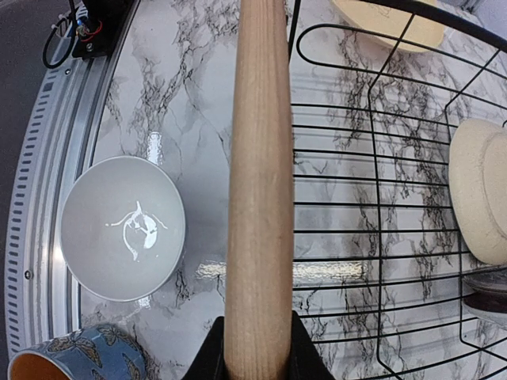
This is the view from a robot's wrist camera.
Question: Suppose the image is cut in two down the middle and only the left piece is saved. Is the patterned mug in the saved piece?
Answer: Yes.

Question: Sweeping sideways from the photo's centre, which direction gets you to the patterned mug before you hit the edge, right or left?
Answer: Left.

